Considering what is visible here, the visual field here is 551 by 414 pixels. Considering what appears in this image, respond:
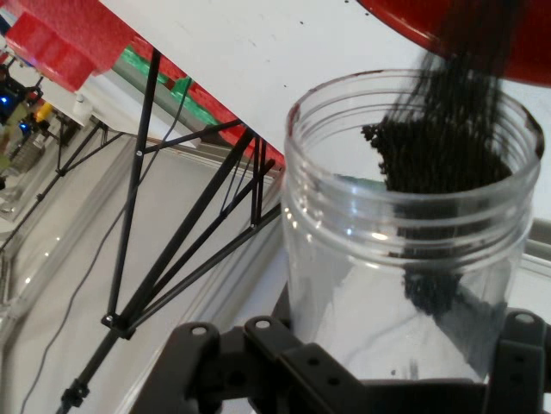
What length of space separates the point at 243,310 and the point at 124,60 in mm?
599

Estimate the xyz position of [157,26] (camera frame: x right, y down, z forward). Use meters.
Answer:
(-0.140, -0.214, 0.620)

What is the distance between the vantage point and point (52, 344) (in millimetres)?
2047

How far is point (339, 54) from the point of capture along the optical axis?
406 mm

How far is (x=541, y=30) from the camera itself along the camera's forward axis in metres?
0.19

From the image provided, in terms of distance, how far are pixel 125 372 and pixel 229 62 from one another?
91.6 centimetres

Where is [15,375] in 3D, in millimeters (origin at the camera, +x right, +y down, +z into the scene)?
(-1075, 698, 2177)

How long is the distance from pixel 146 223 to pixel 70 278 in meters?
0.63

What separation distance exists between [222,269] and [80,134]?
2.30m

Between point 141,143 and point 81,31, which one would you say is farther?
point 141,143

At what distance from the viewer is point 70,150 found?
3.13 metres

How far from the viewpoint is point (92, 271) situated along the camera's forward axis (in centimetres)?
213.3

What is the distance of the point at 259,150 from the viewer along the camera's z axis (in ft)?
3.06

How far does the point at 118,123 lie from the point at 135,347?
101.0cm

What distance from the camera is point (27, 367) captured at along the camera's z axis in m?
2.13

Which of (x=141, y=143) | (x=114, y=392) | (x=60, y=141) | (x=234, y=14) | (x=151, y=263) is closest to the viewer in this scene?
(x=234, y=14)

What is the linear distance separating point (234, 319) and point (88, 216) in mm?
1721

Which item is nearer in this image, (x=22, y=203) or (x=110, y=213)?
(x=110, y=213)

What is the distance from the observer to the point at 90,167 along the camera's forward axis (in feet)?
9.79

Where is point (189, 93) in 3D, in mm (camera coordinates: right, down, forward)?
(-179, -237, 1088)

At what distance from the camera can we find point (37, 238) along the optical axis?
3048mm

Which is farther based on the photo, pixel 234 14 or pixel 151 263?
pixel 151 263

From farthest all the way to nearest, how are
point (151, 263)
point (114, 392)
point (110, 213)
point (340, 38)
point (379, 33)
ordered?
point (110, 213) > point (151, 263) > point (114, 392) > point (340, 38) > point (379, 33)
